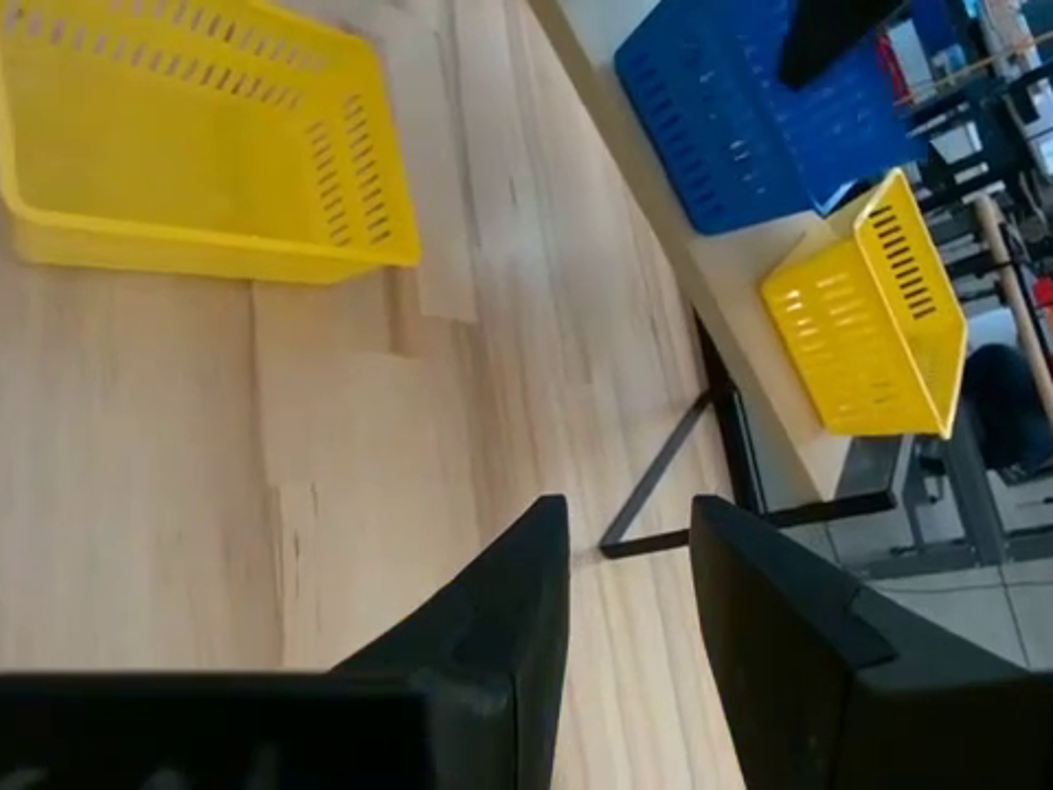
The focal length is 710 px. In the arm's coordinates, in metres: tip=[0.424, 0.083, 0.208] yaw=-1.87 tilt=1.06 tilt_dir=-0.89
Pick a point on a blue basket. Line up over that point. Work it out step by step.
Blue basket: at (764, 143)
Where the gripper would land: (162, 643)
Error right in the image ~ 0.117 m
Error up in the image ~ 0.184 m
Image right, in the arm's axes = (cos(yaw), sin(yaw)) = (cos(-1.87), sin(-1.87)) = (-0.295, -0.956)
Image up, in the arm's axes = (-sin(yaw), cos(yaw)) = (0.956, -0.295)
Move = error right * image right + error up * image up = 0.117 * (-0.295, -0.956) + 0.184 * (0.956, -0.295) = (0.141, -0.166) m
Goal = tip + move = (0.424, 0.083) + (0.141, -0.166) = (0.565, -0.083) m
Length of the move = sqrt(0.141**2 + (-0.166)**2) = 0.218 m
Lined up before the move (within 0.02 m)? 0.218 >= 0.02, so no
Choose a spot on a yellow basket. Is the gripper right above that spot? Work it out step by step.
Yellow basket: at (198, 156)
Where the gripper would land: (162, 643)
Error right in the image ~ -0.036 m, after correcting for the viewing angle (in raw pixels, the point is right of the landing spot)
Error up in the image ~ 0.202 m
Image right, in the arm's axes = (cos(yaw), sin(yaw)) = (cos(-1.87), sin(-1.87)) = (-0.295, -0.956)
Image up, in the arm's axes = (-sin(yaw), cos(yaw)) = (0.956, -0.295)
Move = error right * image right + error up * image up = -0.036 * (-0.295, -0.956) + 0.202 * (0.956, -0.295) = (0.204, -0.025) m
Goal = tip + move = (0.424, 0.083) + (0.204, -0.025) = (0.628, 0.058) m
Length of the move = sqrt(0.204**2 + (-0.025)**2) = 0.206 m
Lined up (within 0.02 m)? 0.206 >= 0.02, so no
